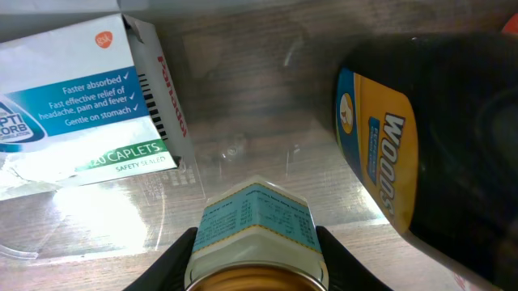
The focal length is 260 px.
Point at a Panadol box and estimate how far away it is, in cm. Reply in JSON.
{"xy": [94, 126], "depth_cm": 7.9}
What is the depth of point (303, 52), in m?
0.106
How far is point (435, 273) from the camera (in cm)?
16.1
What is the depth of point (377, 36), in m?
0.101
